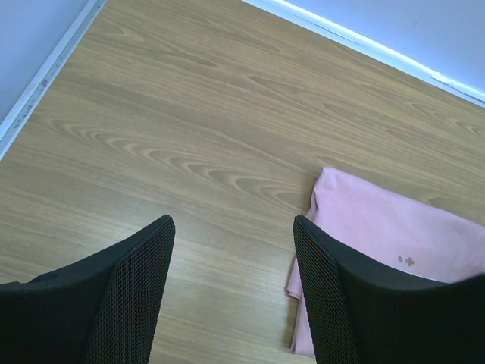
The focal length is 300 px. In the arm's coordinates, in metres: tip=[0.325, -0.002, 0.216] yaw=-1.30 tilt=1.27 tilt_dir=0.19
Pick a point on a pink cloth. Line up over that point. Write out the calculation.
Pink cloth: pixel (413, 236)
Spot straight below the gripper: (194, 264)
Offset right in the image: about 0.287 m
Offset up in the image: about 0.041 m
Image right, in the arm's axes = (cos(yaw), sin(yaw)) = (cos(-1.30), sin(-1.30)) = (0.267, -0.964)
Image up, in the arm's axes = (-sin(yaw), cos(yaw)) = (0.964, 0.267)
Move = offset right * image right + offset up * image up = 0.287 * (0.267, -0.964) + 0.041 * (0.964, 0.267) = (0.116, -0.266) m
Target = tip + move = (0.325, -0.002) + (0.116, -0.266) = (0.441, -0.268) m
Length of the move = sqrt(0.116^2 + (-0.266)^2) = 0.290 m
Already lined up (within 0.02 m)? 0.290 >= 0.02, so no
